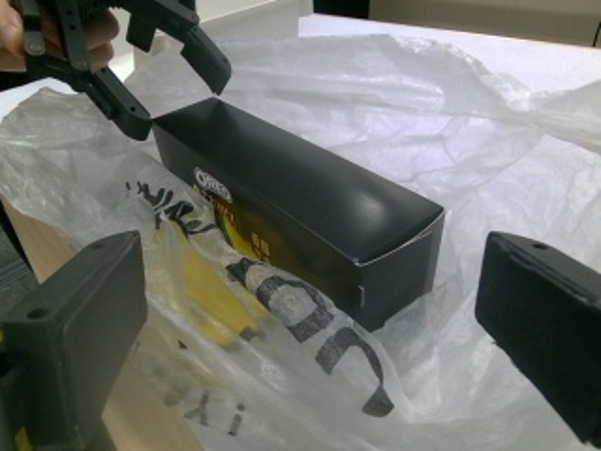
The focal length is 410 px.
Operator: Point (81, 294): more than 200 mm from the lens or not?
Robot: no
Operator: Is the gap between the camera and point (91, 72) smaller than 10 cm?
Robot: no
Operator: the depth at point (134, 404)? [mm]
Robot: It's about 179 mm away.
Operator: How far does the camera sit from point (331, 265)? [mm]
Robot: It's about 160 mm away.
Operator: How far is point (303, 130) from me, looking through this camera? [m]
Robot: 0.353 m.
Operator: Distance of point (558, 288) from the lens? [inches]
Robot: Its depth is about 2.9 in.
